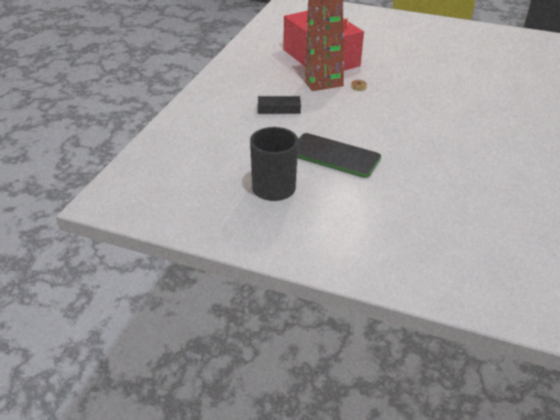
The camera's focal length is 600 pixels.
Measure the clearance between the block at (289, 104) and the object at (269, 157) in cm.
18.3 cm

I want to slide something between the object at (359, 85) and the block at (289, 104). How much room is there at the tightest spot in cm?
12.2 cm

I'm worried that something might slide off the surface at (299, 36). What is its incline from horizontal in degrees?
90 deg

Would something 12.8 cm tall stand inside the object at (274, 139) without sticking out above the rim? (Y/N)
N

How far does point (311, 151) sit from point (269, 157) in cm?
15.9 cm

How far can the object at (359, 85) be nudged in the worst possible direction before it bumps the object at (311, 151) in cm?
19.1 cm

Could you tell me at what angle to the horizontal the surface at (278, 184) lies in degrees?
89 deg

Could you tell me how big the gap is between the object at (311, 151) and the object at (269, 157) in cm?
5.1 cm

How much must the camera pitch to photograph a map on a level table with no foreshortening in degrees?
50 deg

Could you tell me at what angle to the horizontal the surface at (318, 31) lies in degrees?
78 deg

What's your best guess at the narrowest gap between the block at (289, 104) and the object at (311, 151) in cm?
7.3 cm

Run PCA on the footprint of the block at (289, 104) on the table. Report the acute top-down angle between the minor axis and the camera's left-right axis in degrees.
88 deg

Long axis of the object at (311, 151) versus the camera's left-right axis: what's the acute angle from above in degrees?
27 deg

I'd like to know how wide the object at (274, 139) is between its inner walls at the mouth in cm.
6.4 cm

